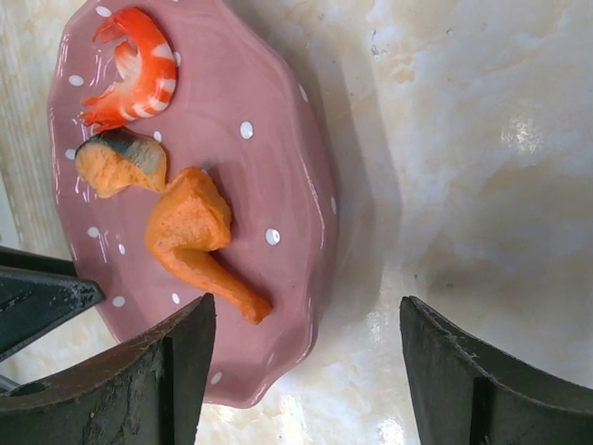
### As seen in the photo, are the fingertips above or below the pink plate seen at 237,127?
The fingertips appear below the pink plate seen at 237,127 in the photo.

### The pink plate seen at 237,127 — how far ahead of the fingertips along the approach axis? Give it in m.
0.069 m or so.

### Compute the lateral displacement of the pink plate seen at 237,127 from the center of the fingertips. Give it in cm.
Just about 2.9 cm to the left.

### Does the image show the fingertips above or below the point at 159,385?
The fingertips appear above the point at 159,385 in the image.

